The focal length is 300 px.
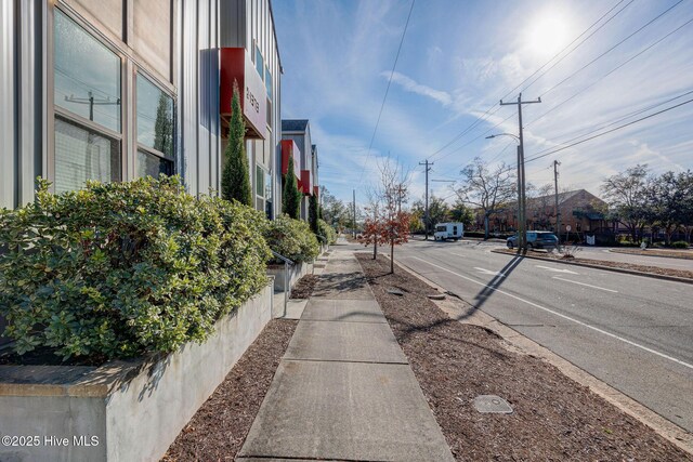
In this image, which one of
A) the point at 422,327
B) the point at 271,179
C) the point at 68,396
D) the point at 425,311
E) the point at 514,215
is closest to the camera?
the point at 68,396

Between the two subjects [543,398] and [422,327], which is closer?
[543,398]

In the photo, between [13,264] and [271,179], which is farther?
[271,179]

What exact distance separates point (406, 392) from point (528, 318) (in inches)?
196

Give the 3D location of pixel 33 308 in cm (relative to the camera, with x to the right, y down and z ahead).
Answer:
(-216, 54, 209)

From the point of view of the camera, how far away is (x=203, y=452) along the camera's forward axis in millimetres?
2324

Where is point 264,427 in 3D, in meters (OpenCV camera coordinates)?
(-0.71, 1.71, 2.63)

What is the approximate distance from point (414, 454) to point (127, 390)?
2094 millimetres

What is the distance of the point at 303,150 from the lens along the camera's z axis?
2544 cm

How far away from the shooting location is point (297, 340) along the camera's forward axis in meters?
4.71

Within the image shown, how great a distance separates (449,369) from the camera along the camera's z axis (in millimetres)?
3820

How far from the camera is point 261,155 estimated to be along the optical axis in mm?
11625

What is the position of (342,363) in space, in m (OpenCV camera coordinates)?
(-0.05, 1.71, 3.94)

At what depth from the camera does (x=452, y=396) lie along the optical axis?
319 centimetres

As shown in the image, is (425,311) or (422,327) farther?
(425,311)

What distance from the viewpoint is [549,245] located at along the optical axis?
86.4 ft

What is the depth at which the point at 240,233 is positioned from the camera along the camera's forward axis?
3.99m

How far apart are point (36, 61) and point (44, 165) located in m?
1.00

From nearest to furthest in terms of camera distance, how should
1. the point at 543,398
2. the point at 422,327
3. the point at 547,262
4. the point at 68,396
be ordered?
1. the point at 68,396
2. the point at 543,398
3. the point at 422,327
4. the point at 547,262

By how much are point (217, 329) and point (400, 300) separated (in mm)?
5090

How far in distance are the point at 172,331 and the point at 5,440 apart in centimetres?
102

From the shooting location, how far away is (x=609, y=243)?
36344mm

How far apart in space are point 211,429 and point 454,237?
44606 mm
